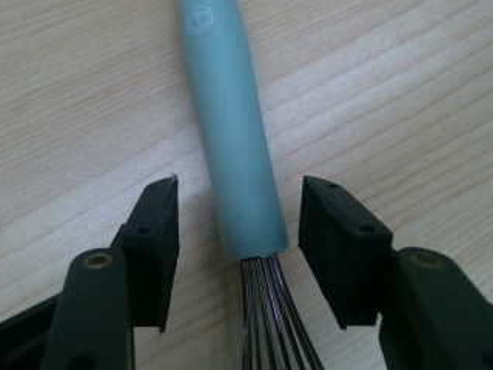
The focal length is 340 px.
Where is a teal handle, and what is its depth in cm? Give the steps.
Pixel: (213, 33)
Endpoints: (200, 132), (260, 119)
Apparent size = sqrt((260 - 200)^2 + (132 - 119)^2) = 61 px
Actual size: about 2.1 cm
Distance from the camera = focal length * actual size / apparent size = 340 * 2.1 / 61 = 11.7 cm
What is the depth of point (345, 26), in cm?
13.7
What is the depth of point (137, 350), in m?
0.128
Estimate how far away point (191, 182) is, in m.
0.132
